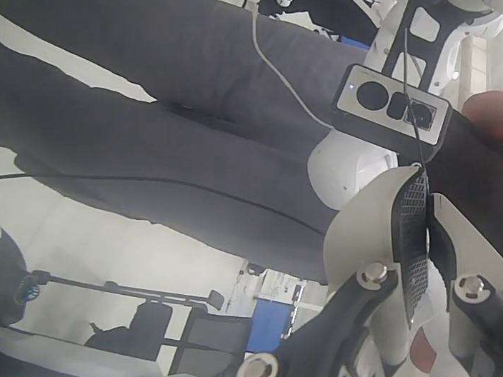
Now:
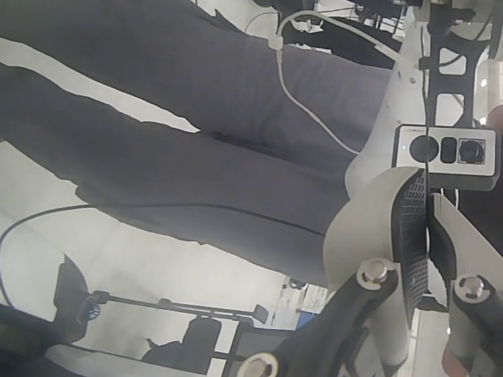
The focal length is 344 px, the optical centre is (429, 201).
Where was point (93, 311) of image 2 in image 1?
[33, 291]
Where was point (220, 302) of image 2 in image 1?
[171, 286]
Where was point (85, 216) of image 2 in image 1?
[24, 187]
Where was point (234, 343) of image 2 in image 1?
[186, 330]
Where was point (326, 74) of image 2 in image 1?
[297, 48]
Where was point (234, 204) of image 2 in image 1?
[193, 180]
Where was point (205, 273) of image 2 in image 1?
[155, 255]
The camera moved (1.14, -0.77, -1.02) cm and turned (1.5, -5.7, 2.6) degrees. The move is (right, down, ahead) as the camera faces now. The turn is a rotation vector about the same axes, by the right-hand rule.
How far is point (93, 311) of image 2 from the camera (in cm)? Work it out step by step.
In image 1: (33, 291)
Lens distortion: too large to triangulate
Depth by eye ≈ 77.5 cm
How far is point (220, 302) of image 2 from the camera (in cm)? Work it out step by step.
In image 1: (171, 286)
Lens distortion: too large to triangulate
Depth by eye ≈ 264.6 cm
